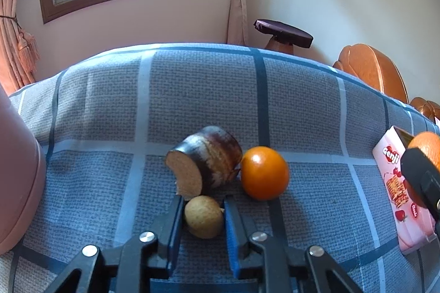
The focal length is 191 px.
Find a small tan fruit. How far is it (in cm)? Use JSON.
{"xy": [204, 216], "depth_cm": 10.2}
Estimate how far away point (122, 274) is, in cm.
5.5
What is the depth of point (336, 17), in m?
1.321
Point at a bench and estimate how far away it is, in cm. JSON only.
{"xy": [317, 114], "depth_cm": 16.5}
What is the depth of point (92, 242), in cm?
9.7
